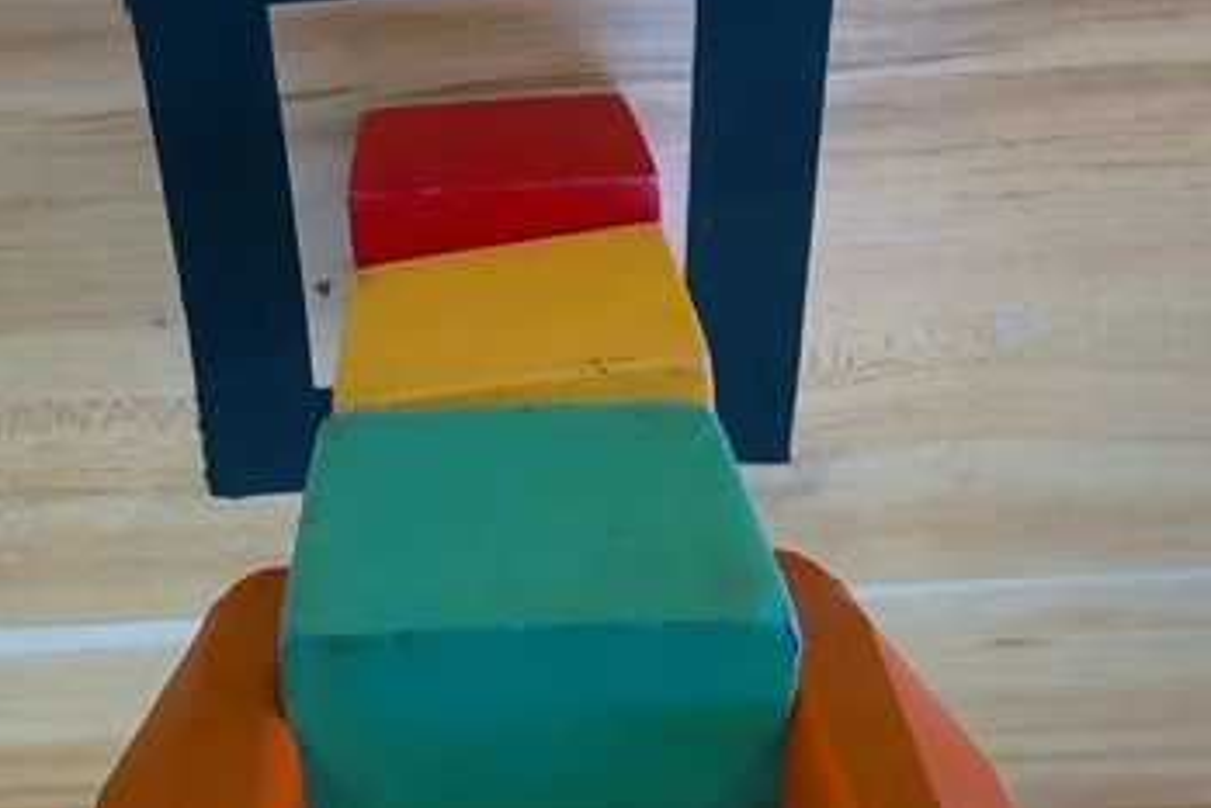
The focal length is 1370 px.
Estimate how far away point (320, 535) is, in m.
0.119
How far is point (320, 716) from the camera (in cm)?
11.2
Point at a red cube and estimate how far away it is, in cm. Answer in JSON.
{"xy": [529, 168], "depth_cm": 17.8}
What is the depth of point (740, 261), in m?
0.220
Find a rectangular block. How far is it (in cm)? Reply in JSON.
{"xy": [574, 317], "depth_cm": 15.5}
